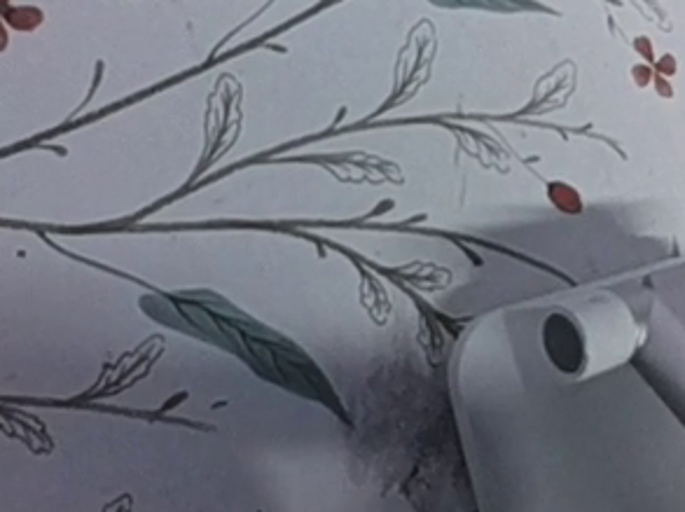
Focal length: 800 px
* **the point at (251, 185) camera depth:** 11.9 cm
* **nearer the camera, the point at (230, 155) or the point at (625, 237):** The point at (230, 155)
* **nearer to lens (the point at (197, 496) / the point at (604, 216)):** The point at (197, 496)
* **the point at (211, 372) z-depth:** 11.3 cm
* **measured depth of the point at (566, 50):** 14.8 cm
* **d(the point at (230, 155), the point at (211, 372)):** 3.2 cm
